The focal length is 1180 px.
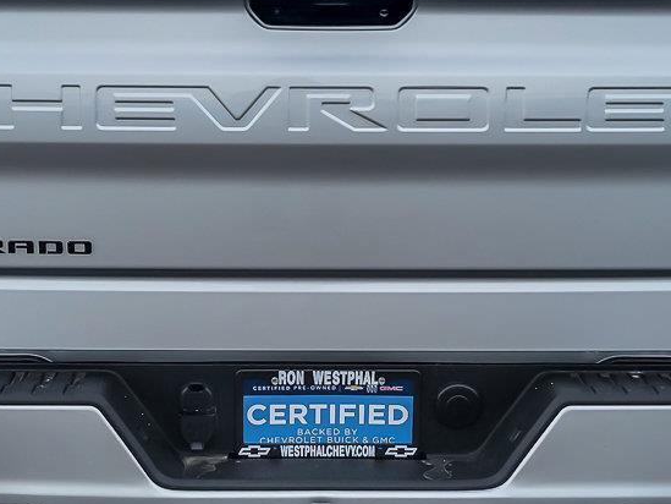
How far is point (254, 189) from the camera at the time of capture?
2325 mm

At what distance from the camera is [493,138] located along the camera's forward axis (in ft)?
7.51

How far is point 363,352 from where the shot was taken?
2408 millimetres

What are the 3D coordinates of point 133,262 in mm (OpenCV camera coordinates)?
(-405, 21, 2355)

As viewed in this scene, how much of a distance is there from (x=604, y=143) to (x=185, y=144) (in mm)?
817

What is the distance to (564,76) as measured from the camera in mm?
2289

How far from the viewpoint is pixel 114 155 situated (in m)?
2.29

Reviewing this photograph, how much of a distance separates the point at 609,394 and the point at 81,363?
108 cm

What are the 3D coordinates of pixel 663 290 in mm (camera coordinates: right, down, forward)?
(660, 77, 2381)

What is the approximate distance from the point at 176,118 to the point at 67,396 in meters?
0.60

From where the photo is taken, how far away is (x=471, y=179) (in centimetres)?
233

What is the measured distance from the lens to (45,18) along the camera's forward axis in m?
2.28

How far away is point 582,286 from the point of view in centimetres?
238

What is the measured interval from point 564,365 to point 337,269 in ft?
1.66

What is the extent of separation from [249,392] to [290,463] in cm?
18

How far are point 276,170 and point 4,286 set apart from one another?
60 centimetres

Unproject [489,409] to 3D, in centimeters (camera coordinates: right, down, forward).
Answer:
(32, 33, 248)

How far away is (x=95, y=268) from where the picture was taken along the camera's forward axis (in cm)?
236
